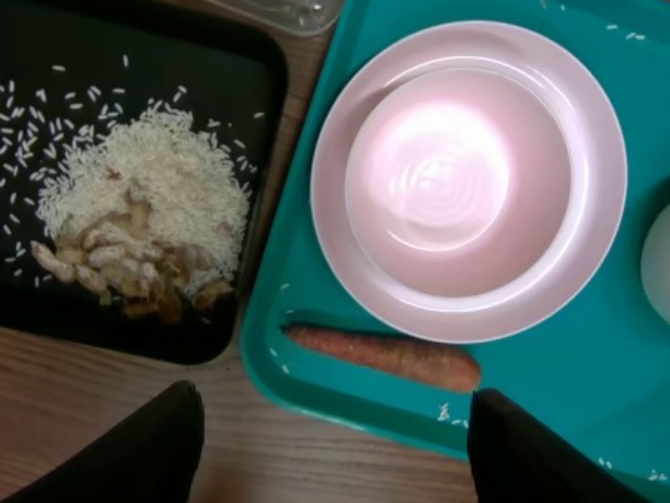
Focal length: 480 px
The true width of the pink-white plate located at x=482, y=250 is 186mm.
The pink-white plate located at x=482, y=250 lies at roughly 295mm from the camera.
The distance between the lens and the carrot is 292mm.
